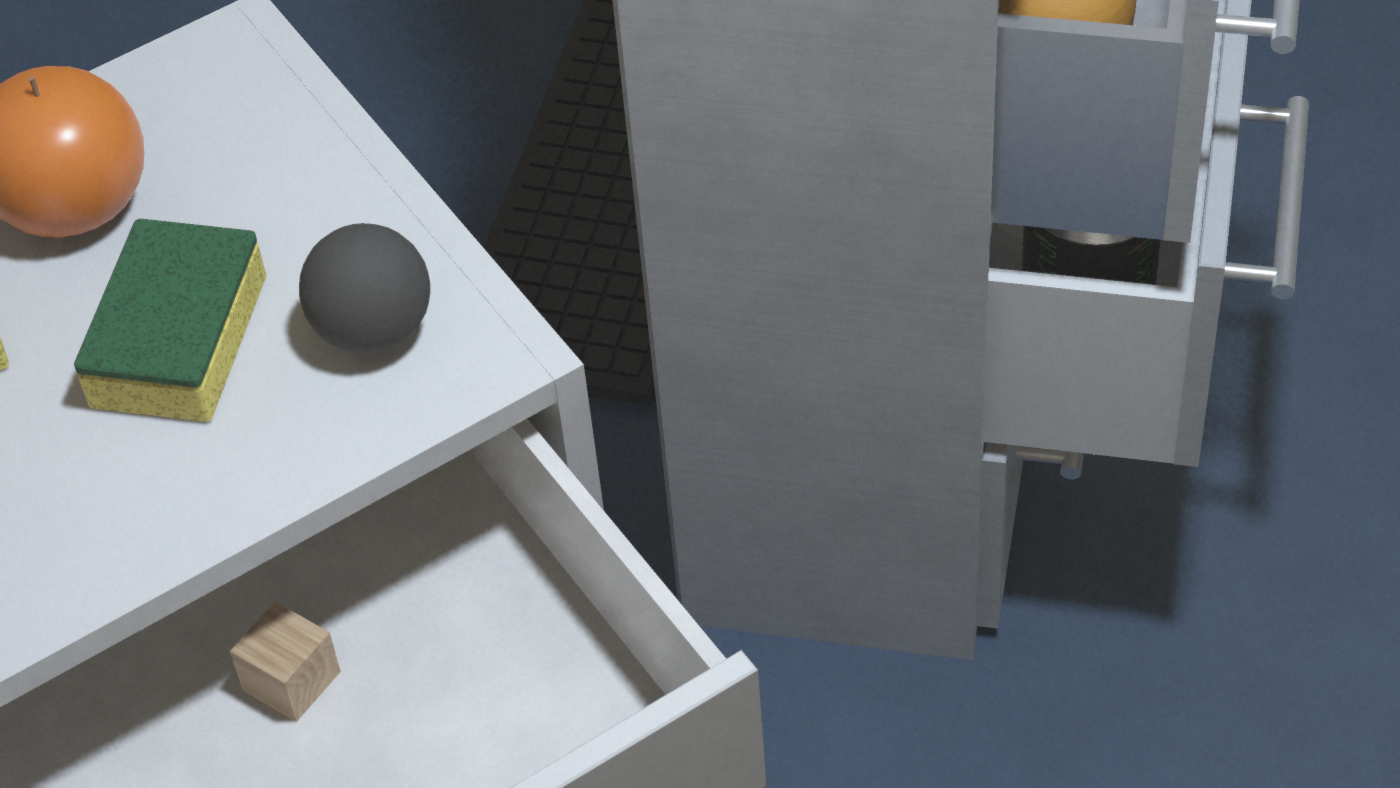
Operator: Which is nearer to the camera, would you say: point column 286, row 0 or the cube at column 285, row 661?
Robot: the cube at column 285, row 661
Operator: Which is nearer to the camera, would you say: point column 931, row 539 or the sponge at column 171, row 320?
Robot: the sponge at column 171, row 320
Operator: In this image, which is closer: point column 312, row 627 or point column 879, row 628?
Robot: point column 312, row 627
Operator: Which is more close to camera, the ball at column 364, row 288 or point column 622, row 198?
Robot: the ball at column 364, row 288
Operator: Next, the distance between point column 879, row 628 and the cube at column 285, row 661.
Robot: 0.40 m
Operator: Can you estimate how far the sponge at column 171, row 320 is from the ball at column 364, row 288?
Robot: 0.09 m
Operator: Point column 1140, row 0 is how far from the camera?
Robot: 1.36 m
